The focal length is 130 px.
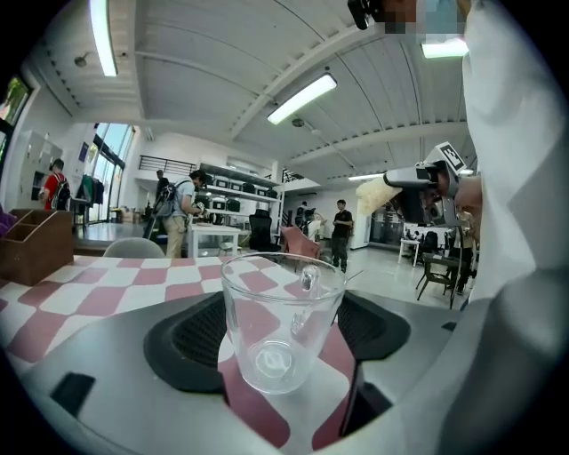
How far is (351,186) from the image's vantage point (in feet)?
17.309

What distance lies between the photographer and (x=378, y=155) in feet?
9.281

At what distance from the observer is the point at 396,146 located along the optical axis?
225.5cm

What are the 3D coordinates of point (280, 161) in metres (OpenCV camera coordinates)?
(-0.146, -1.904, 3.660)

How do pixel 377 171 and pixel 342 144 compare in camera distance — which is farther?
pixel 377 171

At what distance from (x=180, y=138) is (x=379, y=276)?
9.617m

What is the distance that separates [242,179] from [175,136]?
614.9 cm

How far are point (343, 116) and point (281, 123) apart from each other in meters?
1.202

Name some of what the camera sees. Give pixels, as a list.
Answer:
- clear glass cup (280, 351)

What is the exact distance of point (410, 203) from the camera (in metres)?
0.193

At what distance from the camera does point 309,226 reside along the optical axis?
103.52 inches

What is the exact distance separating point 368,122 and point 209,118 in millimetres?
3106

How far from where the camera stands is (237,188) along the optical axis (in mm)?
2598

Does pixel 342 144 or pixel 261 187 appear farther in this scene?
pixel 261 187

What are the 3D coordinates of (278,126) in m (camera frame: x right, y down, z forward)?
(-0.143, -2.104, 2.430)

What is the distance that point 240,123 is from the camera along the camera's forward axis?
7.153 feet

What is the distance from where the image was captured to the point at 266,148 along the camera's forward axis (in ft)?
11.029

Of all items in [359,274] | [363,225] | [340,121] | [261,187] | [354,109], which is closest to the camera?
[354,109]
